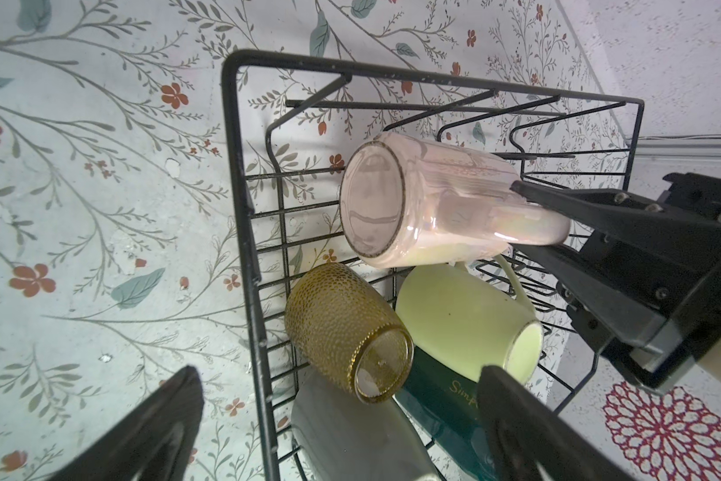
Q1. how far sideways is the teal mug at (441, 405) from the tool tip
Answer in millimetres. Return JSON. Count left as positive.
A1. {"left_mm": -94}

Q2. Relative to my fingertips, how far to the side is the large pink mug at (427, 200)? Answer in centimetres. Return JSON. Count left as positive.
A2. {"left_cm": -4.7}

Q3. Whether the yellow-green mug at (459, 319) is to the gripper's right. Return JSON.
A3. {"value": true}

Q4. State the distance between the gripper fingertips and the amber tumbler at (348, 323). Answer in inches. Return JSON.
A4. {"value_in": 3.7}

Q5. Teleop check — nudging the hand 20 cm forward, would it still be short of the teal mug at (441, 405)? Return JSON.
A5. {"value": false}

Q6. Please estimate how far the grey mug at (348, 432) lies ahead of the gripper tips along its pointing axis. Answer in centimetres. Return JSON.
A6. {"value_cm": 6.2}

